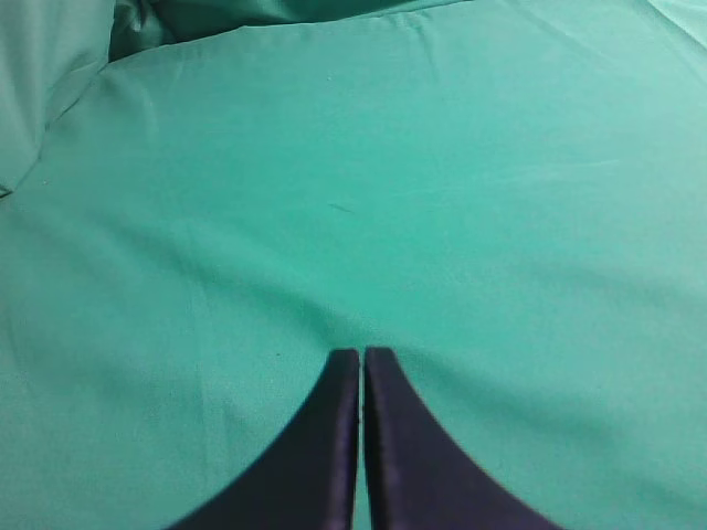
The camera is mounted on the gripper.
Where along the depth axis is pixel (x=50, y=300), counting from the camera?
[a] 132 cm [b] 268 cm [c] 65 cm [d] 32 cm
d
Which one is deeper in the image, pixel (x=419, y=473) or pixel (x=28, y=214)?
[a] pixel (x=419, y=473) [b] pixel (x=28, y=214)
b
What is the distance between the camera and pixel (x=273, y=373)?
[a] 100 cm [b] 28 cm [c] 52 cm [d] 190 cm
b
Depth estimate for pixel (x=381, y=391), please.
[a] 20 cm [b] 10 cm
b
